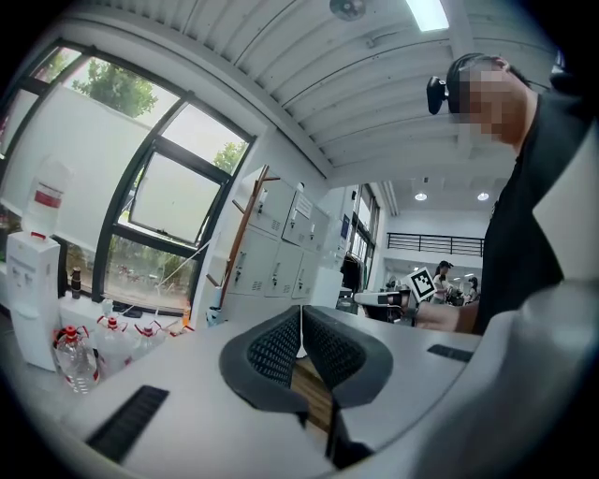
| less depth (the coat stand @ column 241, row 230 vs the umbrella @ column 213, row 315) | umbrella |
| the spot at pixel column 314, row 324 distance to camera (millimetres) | 87 |
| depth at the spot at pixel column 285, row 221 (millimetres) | 1133 |
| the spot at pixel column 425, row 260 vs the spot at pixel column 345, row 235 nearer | spot at pixel column 345, row 235 |
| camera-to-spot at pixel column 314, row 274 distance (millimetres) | 1474 |
